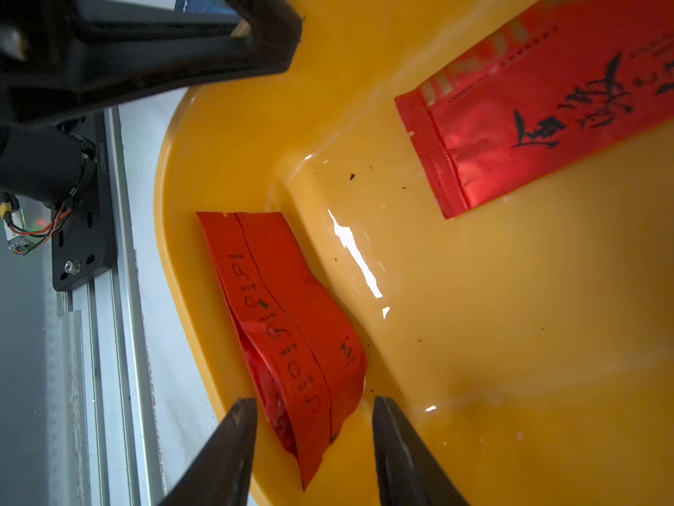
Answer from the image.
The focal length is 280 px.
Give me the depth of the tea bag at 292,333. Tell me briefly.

Depth: 117 mm.

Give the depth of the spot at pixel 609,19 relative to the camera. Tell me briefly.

101 mm, roughly.

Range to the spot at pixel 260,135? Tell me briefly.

It's 135 mm away.

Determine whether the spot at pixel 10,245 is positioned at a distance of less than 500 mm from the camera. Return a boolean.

true

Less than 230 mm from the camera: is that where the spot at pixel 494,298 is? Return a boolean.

true

